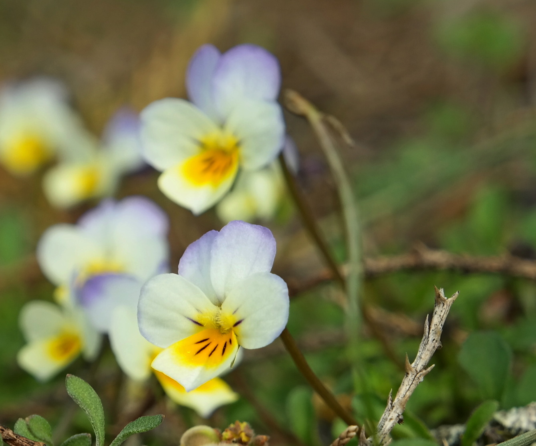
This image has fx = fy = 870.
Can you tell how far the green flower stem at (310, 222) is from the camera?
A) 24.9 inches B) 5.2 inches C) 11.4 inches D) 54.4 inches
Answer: B) 5.2 inches
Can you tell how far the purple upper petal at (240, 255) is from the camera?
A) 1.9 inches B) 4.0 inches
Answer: B) 4.0 inches
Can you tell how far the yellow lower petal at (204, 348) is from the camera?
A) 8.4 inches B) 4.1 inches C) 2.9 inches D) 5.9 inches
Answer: B) 4.1 inches
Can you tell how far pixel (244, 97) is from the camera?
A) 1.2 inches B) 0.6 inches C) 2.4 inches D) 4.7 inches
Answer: D) 4.7 inches
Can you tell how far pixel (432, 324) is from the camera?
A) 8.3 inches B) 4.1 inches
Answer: B) 4.1 inches
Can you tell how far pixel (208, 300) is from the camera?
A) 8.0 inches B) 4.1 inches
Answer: B) 4.1 inches
